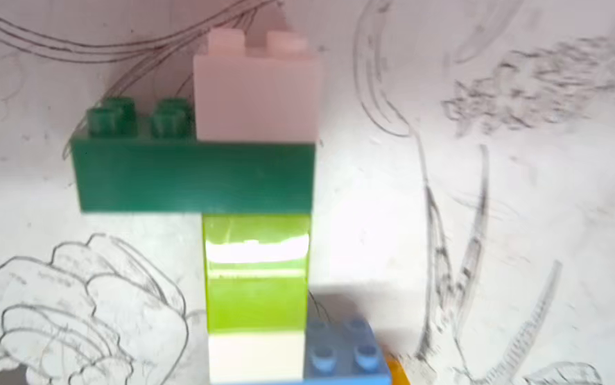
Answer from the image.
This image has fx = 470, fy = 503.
Q: Tell me how far into the scene the point at (279,152) sits, measured from the camera. Give it in inches.
A: 5.1 inches
Q: How much distance separates the camera from the point at (415,322)? Give it in inches.
A: 7.5 inches
Q: depth of the point at (413,143)
Give it in inches.
A: 6.6 inches
Q: What depth does the camera see the point at (501,257) at? Give it in inches.
A: 7.3 inches
